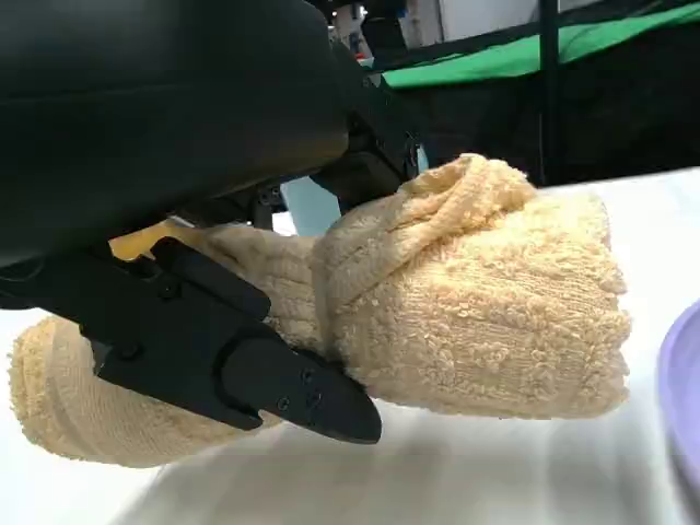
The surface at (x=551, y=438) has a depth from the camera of 0.16 metres.
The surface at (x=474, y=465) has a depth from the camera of 0.16 metres.
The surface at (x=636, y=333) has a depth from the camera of 0.20 metres.
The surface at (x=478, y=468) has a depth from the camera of 0.16 metres.
